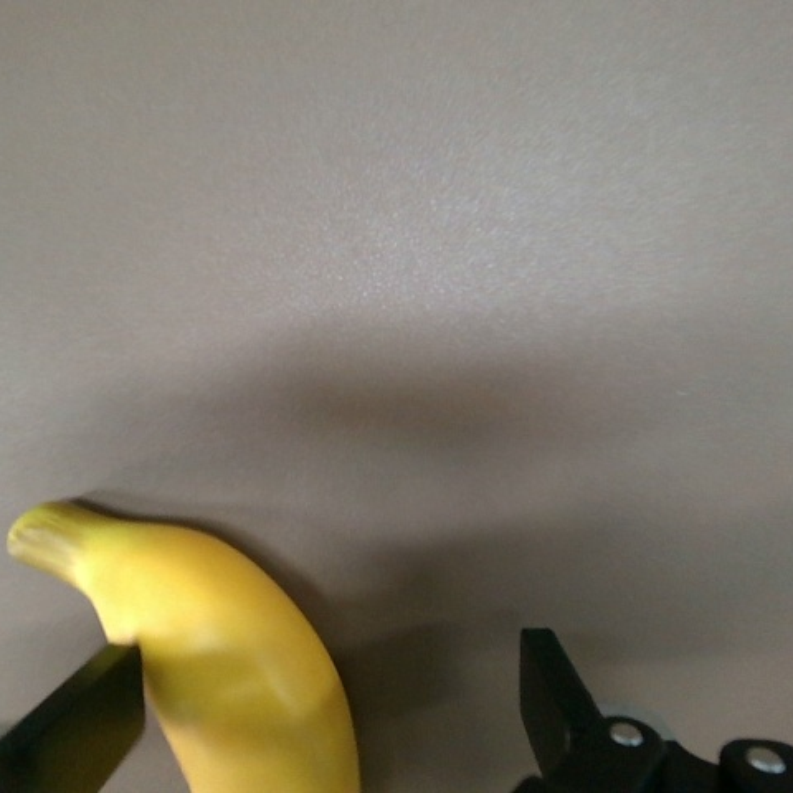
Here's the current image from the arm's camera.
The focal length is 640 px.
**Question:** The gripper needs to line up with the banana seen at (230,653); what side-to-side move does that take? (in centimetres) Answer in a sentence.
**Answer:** The lateral offset of the banana seen at (230,653) from the gripper fingertips is 2.3 cm to the left.

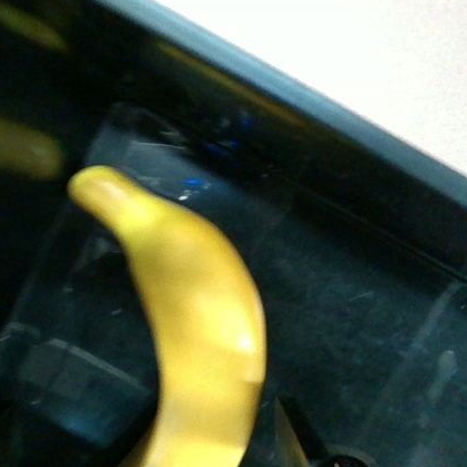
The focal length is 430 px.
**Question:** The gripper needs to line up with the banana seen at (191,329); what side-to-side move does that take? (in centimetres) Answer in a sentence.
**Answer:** The lateral offset of the banana seen at (191,329) from the gripper fingertips is 1.5 cm to the right.

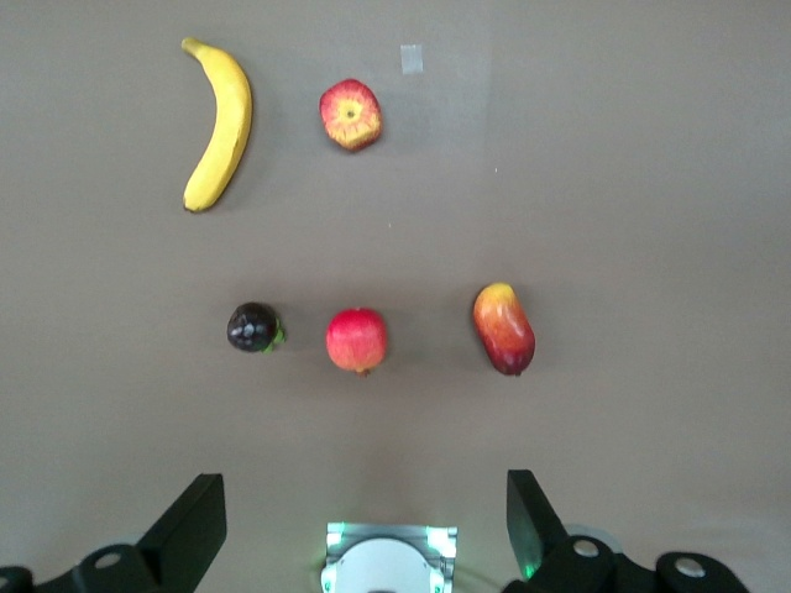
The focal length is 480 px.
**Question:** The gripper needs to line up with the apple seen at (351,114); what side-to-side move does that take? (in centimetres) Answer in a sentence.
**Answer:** The lateral offset of the apple seen at (351,114) from the gripper fingertips is 4.2 cm to the left.

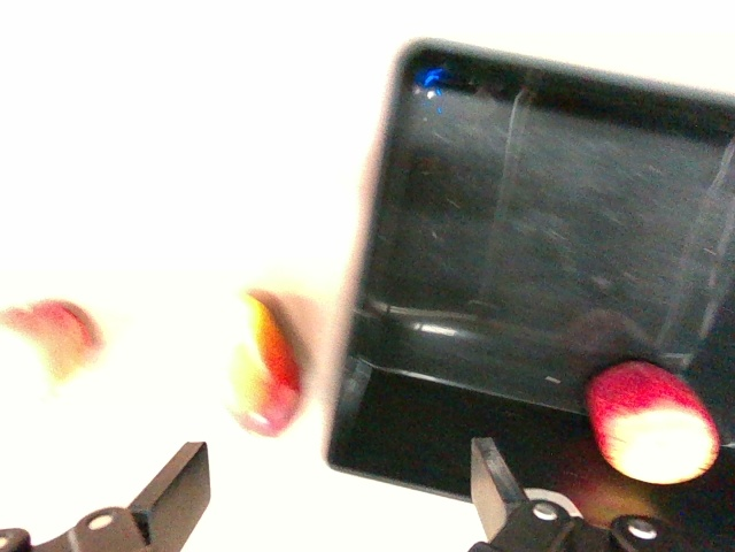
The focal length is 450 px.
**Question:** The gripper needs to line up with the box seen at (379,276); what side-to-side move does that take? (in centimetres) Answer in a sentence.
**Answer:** The lateral offset of the box seen at (379,276) from the gripper fingertips is 1.6 cm to the right.

